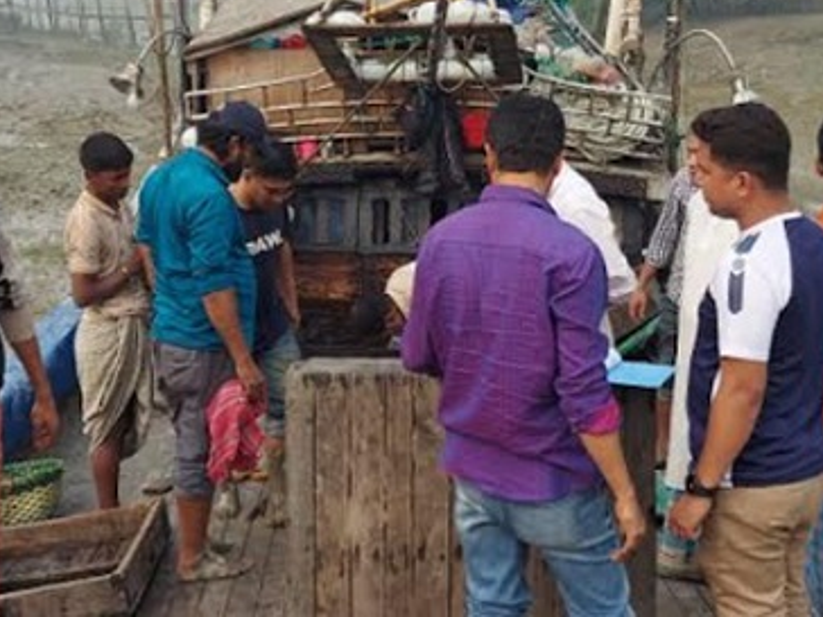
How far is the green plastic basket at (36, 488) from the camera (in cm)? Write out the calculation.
Edges: (31, 458), (31, 522)
Physical size ≈ 28.9 cm
Size in the image = 522 - 458 = 64 px
Focal length ≈ 1140 px
Distance = focal length * physical size / size in the image = 1140 * 28.9 / 64 = 514.8 cm
